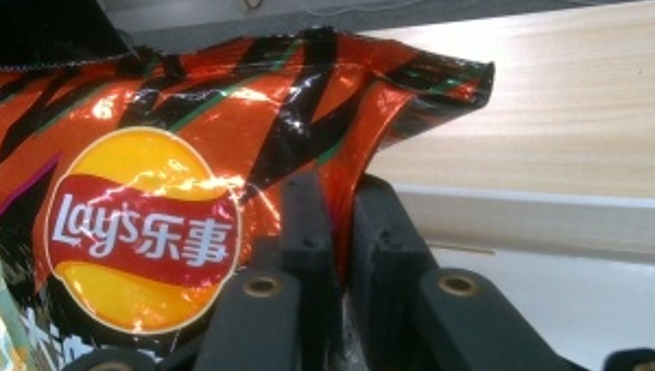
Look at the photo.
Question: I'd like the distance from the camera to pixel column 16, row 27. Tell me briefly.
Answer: About 128.1 centimetres from the camera.

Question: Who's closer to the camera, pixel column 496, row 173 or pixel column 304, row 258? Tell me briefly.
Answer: That's pixel column 304, row 258.

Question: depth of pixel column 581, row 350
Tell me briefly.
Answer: Estimated at 22.3 centimetres.

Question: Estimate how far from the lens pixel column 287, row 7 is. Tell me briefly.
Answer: Maybe 167.2 centimetres.

